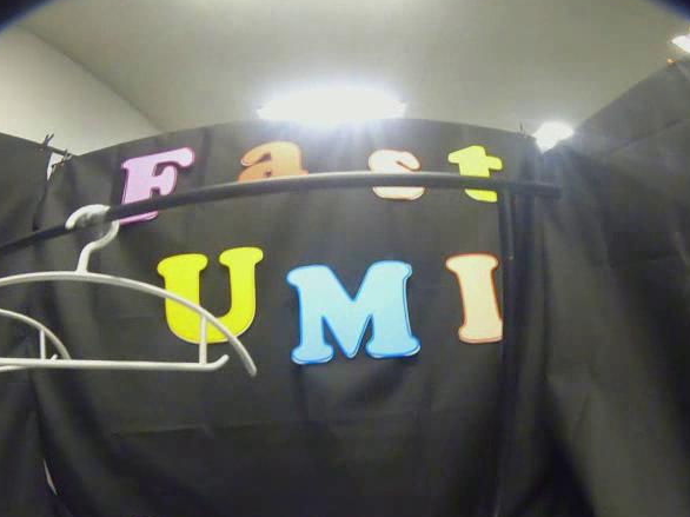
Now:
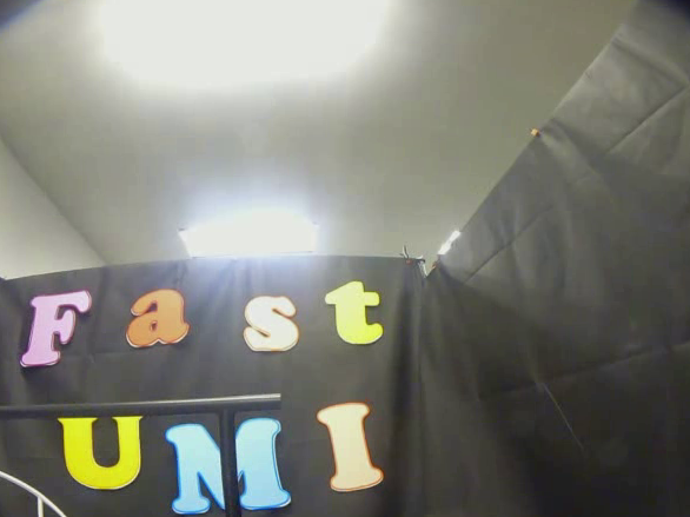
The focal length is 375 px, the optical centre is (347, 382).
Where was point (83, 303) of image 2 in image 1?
[184, 158]
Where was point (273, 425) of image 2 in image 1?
[404, 268]
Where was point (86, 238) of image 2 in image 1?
[157, 125]
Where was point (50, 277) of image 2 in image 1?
[141, 142]
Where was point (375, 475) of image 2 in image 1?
[502, 329]
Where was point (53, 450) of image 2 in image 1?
[151, 306]
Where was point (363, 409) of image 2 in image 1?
[491, 261]
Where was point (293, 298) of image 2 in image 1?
[416, 154]
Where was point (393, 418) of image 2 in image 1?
[516, 279]
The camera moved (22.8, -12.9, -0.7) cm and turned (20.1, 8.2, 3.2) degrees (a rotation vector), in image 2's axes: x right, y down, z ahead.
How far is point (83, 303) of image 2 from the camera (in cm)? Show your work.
Match in image 1: (184, 158)
Lens distortion: too large to triangulate
Estimated depth ≈ 116.5 cm
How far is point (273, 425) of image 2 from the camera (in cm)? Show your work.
Match in image 1: (404, 268)
Lens distortion: too large to triangulate
Estimated depth ≈ 114.6 cm
